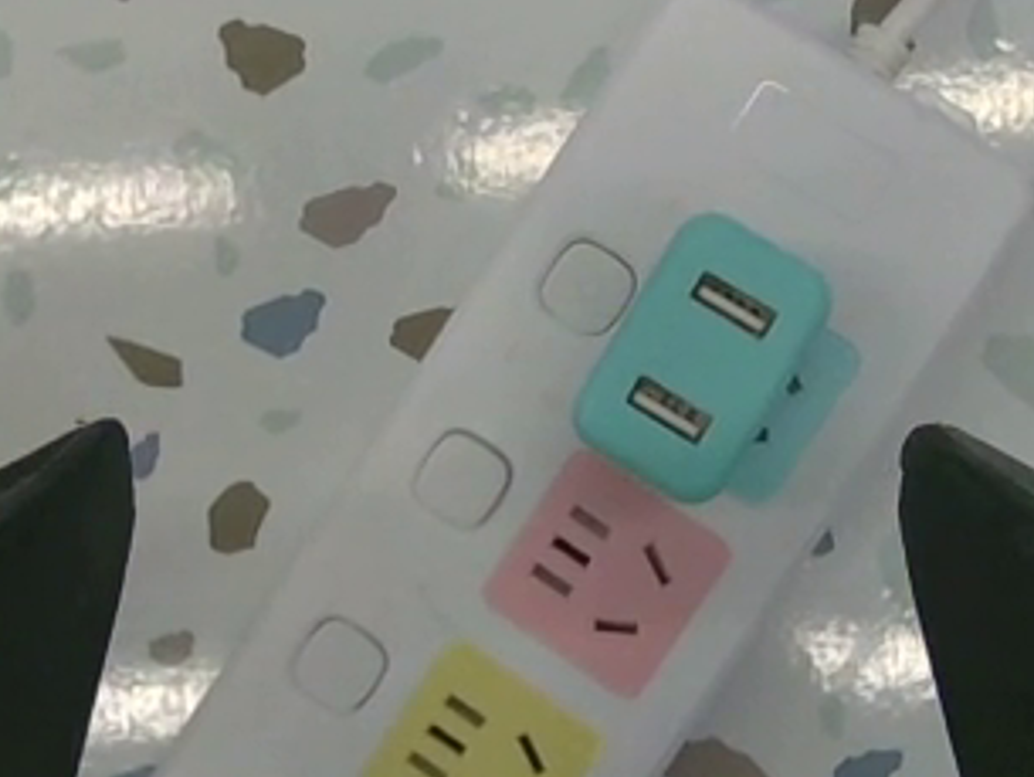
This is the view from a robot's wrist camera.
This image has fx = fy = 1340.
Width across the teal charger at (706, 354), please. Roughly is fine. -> 3cm.
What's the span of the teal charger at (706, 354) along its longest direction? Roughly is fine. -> 4cm.
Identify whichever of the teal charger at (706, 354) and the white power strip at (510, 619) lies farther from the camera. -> The white power strip.
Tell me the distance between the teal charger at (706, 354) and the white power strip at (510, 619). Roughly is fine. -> 7cm.
